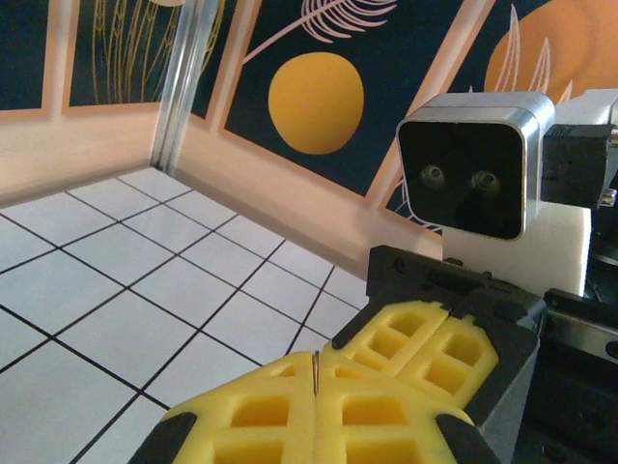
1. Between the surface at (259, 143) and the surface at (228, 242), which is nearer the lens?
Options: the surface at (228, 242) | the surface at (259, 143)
the surface at (228, 242)
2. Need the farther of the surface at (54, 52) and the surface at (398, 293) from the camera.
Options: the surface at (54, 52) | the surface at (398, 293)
the surface at (54, 52)
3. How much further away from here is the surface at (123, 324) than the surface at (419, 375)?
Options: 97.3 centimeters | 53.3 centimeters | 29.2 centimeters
29.2 centimeters
